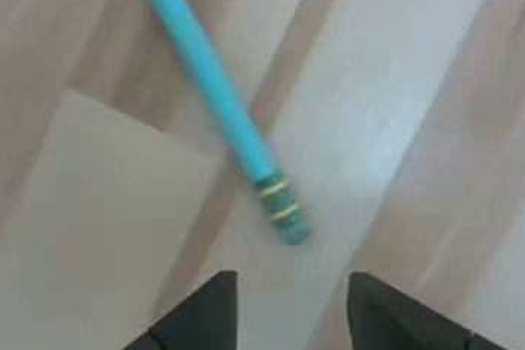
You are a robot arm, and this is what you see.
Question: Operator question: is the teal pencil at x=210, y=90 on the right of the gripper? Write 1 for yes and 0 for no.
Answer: 0

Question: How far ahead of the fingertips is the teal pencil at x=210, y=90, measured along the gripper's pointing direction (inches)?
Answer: about 1.2 in

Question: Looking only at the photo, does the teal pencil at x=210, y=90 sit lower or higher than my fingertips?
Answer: higher

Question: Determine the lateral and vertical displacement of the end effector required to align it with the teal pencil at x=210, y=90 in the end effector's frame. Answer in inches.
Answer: left by 0.8 in, then up by 1.6 in

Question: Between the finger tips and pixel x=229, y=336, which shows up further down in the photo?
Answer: pixel x=229, y=336

